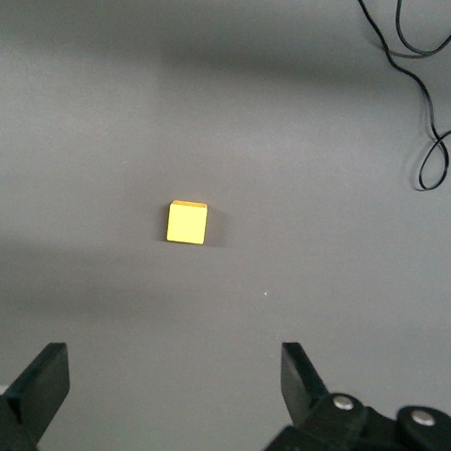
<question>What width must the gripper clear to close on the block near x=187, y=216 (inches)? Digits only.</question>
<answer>1.9</answer>
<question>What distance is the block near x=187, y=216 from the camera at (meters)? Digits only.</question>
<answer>0.488</answer>
